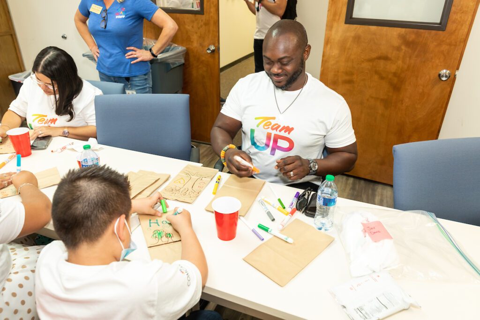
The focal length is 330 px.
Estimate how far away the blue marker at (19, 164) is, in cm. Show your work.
Edge pixels: (18, 154), (18, 172)
Real size across the line of sight ≈ 8.4 cm
Size in the image = 172 - 154 = 18 px
Distance = focal length · real size / size in the image = 330 · 8.4 / 18 = 154.0 cm
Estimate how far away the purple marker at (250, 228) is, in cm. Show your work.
Edge pixels: (240, 216), (263, 240)
Real size across the line of sight ≈ 12.4 cm
Size in the image = √((263 - 240)² + (240 - 216)²) = 33 px
Distance = focal length · real size / size in the image = 330 · 12.4 / 33 = 124.0 cm
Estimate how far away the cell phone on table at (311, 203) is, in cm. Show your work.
Edge pixels: (316, 192), (307, 216)
Real size across the line of sight ≈ 10.0 cm
Size in the image = √((316 - 307)² + (216 - 192)²) = 26 px
Distance = focal length · real size / size in the image = 330 · 10.0 / 26 = 126.9 cm
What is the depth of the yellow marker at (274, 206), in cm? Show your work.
Edge pixels: (262, 198), (288, 214)
Real size across the line of sight ≈ 12.4 cm
Size in the image = √((288 - 262)² + (214 - 198)²) = 31 px
Distance = focal length · real size / size in the image = 330 · 12.4 / 31 = 132.0 cm
